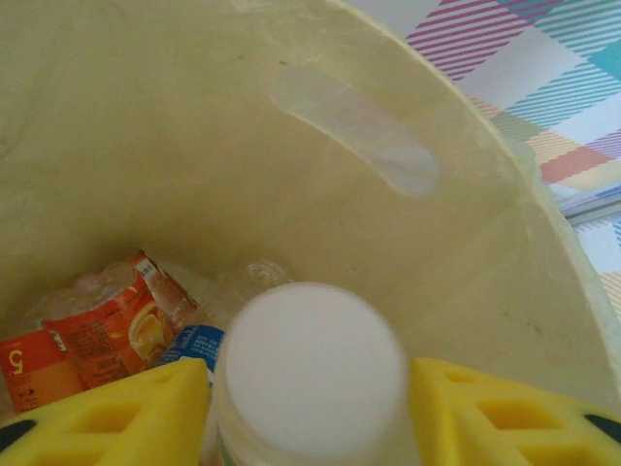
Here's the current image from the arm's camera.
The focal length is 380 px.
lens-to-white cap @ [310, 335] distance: 8.0 cm
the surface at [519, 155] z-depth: 14.4 cm
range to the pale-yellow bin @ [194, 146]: 18.6 cm
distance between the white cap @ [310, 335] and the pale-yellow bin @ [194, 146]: 13.6 cm
